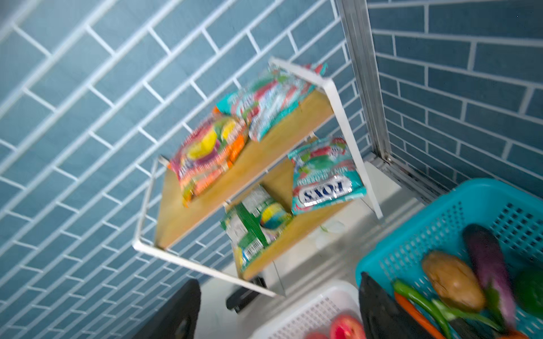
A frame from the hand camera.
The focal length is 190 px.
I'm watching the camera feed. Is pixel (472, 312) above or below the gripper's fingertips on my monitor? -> below
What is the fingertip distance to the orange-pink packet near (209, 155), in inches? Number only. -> 8.2
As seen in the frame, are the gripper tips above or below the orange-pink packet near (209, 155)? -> below
